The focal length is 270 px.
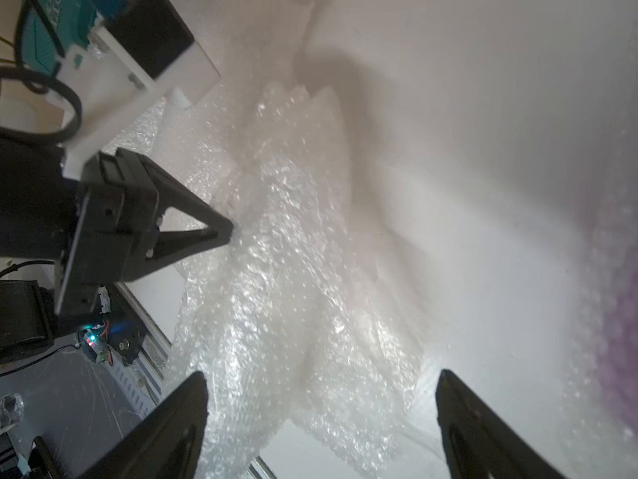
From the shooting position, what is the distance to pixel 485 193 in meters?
0.186

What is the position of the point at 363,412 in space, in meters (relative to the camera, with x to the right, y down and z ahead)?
(0.038, 0.139, 0.234)

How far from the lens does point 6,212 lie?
123 mm

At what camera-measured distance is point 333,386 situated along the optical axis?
9.52 inches

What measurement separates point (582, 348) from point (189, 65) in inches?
10.97

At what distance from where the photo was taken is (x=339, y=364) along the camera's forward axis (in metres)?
0.237

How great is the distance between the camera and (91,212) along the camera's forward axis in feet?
0.437

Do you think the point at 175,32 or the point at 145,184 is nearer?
the point at 175,32

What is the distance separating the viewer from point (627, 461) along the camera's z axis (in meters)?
0.169

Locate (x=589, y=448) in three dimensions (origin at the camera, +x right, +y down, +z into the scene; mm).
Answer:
(171, 123, 175)

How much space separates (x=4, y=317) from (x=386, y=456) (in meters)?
0.428

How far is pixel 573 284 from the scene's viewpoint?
0.562 ft

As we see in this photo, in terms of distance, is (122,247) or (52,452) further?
(52,452)

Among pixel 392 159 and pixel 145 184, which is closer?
pixel 145 184

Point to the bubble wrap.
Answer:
(293, 289)

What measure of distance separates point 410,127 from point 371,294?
12.3cm

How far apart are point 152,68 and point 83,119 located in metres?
0.045

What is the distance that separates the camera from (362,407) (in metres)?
0.234
